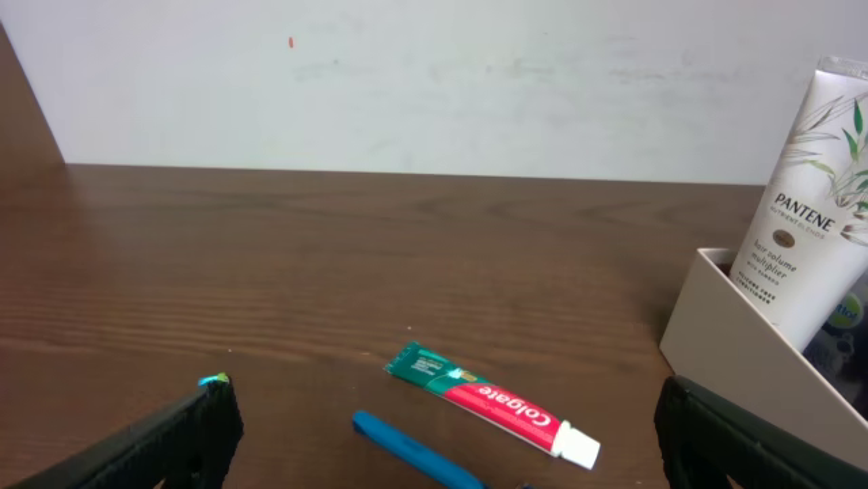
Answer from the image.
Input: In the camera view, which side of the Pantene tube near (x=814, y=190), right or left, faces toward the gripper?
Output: left
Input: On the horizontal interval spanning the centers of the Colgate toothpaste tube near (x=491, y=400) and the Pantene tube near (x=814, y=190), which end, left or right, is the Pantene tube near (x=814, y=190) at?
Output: right
